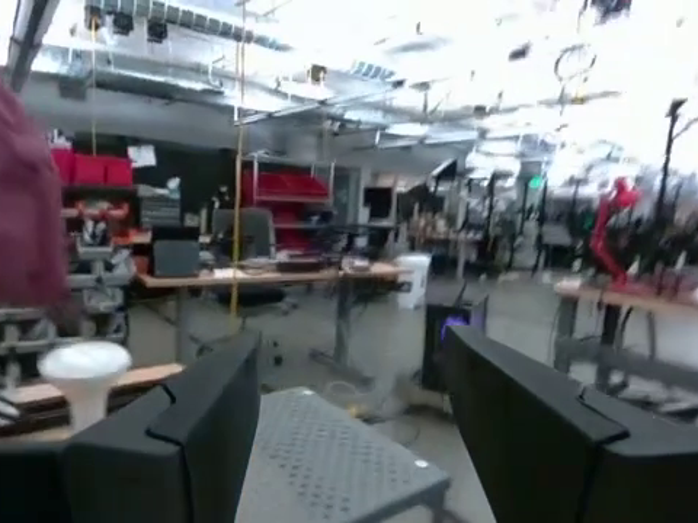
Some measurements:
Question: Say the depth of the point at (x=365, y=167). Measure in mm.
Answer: 5448

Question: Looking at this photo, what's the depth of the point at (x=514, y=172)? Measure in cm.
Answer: 510.8

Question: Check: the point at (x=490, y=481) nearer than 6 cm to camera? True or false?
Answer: False

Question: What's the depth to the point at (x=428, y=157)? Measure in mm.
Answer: 5392

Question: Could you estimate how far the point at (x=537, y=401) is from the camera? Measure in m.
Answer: 0.073

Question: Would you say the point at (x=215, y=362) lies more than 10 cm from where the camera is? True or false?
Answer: False

